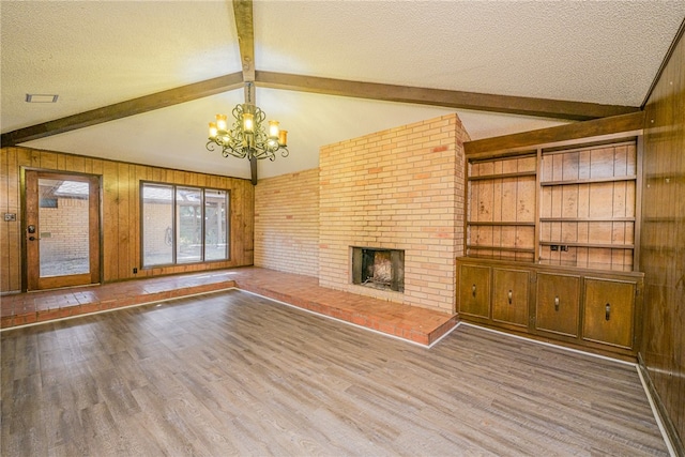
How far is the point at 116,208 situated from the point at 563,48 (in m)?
7.17

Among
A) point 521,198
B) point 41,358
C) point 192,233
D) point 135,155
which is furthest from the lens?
point 192,233

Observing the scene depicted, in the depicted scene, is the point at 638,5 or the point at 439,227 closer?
the point at 638,5

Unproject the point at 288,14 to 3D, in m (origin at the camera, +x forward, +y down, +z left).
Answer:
(2.15, -1.77, 0.45)

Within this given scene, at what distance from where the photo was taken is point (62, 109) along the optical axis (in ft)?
11.0

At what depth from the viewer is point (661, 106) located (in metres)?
2.07

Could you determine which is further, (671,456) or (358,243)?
(358,243)

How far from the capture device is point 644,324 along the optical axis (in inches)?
92.4

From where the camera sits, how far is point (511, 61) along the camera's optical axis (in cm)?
225

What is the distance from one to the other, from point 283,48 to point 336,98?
1090 mm

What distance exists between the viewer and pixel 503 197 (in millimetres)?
3574

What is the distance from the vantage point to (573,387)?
2127mm

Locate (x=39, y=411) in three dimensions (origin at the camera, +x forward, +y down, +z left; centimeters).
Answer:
(183, 129, 213)

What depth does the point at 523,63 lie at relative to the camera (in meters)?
2.25

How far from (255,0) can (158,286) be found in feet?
16.1

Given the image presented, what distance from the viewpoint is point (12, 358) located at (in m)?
2.54

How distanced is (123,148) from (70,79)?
2.55 meters

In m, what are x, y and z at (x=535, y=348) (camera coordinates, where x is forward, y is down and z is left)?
(2.80, 1.29, -2.08)

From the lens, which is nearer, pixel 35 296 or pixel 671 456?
pixel 671 456

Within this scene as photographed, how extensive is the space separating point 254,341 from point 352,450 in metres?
1.77

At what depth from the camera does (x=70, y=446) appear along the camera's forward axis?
1.54 m

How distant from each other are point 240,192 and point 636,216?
746cm

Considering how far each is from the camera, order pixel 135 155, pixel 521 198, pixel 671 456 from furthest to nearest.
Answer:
1. pixel 135 155
2. pixel 521 198
3. pixel 671 456
